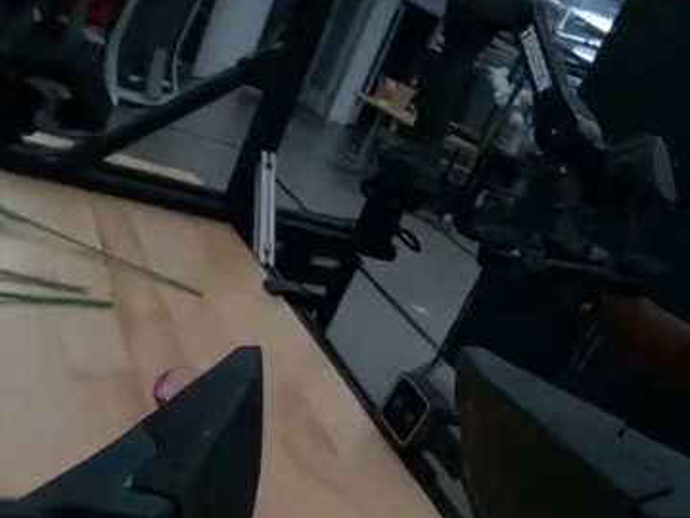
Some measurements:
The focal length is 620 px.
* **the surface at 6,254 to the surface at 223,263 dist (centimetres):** 23.8
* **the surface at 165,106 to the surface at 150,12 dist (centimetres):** 255.0
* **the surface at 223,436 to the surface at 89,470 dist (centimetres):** 1.6
